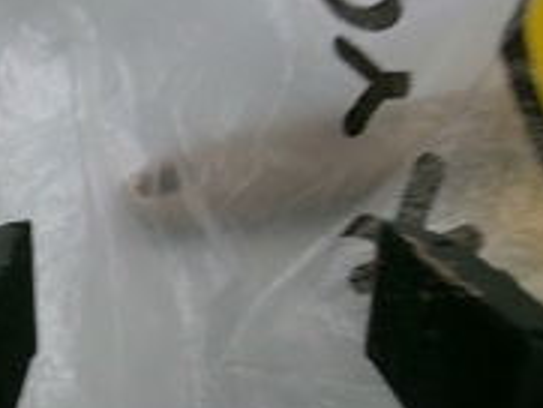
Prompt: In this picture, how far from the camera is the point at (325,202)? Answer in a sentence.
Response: Its depth is about 0.165 m.

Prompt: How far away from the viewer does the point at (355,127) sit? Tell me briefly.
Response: Around 0.177 m.

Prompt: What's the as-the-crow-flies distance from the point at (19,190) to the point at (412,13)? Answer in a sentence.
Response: It's about 0.124 m.

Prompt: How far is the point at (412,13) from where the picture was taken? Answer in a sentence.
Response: It's 0.202 m away.

